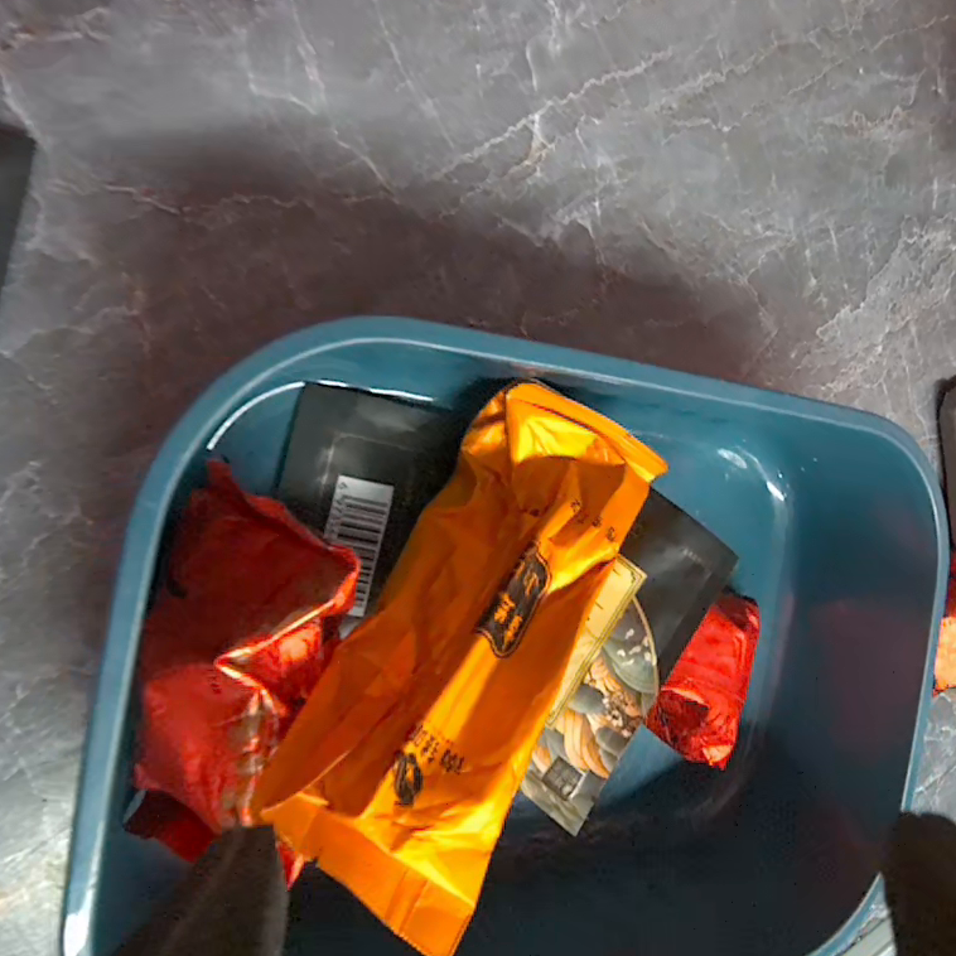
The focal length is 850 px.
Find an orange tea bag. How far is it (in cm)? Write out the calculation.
Position in the image: (397, 768)
Endpoints: (345, 886), (596, 414)
Size in pixels = √((596 - 345)² + (886 - 414)²) = 535 px
Real size ≈ 12.6 cm
Distance from the camera = focal length · real size / size in pixels = 850 · 12.6 / 535 = 20.0 cm
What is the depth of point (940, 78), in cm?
36.0
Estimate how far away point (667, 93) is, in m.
0.291
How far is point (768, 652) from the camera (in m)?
0.338
